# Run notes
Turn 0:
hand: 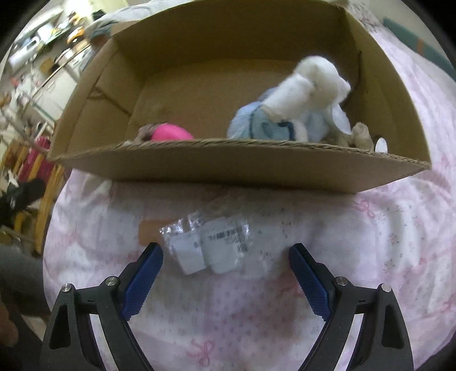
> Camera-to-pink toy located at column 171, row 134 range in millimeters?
135
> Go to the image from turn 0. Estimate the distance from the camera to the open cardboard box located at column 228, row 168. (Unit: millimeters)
93
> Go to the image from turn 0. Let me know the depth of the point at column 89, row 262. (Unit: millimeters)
140
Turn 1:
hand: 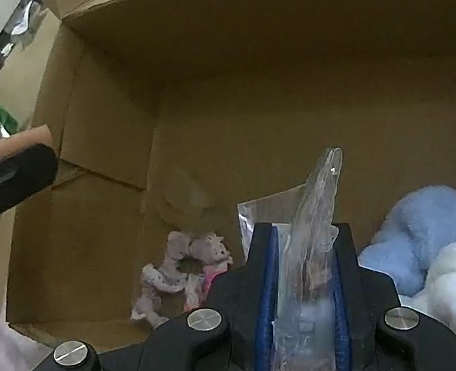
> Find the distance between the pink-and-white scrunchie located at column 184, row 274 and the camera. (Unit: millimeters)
268
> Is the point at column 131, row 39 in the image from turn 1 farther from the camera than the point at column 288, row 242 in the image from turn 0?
Yes
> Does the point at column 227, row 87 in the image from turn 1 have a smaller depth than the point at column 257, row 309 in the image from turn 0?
No
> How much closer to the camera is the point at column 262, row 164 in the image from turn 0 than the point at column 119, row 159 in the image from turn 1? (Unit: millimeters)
205
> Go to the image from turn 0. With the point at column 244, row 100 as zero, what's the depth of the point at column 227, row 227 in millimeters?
-51
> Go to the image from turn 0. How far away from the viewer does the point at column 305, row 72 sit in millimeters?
62
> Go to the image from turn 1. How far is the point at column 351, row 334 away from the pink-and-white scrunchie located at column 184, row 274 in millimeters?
201
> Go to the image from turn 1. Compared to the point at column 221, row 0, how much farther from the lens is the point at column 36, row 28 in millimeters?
1845
